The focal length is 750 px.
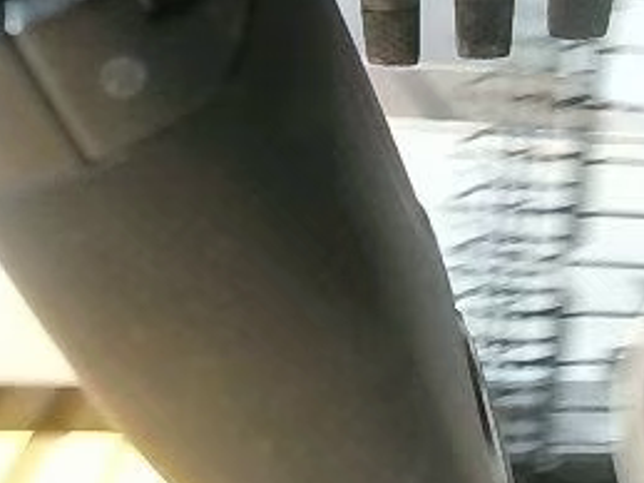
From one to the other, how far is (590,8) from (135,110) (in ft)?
0.342

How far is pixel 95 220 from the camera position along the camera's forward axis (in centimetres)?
6.5

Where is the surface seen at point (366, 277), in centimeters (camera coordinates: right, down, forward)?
(0.4, 0.3, 7.1)

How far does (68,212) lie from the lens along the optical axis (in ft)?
0.213

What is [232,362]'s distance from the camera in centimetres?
7.0

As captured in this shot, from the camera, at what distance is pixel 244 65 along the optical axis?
60 millimetres

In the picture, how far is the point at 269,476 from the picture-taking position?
0.078m

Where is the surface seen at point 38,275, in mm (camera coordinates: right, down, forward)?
(-25, 3, 71)

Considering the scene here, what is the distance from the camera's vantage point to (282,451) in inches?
3.00

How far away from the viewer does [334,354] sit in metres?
0.072

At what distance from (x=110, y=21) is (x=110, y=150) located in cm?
1.0

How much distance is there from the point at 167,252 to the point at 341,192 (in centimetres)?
1.6

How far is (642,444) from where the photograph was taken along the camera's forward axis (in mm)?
301

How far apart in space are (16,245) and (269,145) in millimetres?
25

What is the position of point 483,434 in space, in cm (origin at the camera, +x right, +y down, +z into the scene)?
(2.1, 2.4, 9.6)

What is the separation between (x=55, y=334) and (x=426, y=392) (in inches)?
1.47

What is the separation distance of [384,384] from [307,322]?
1.3 cm

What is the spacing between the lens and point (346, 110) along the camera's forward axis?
0.068 metres
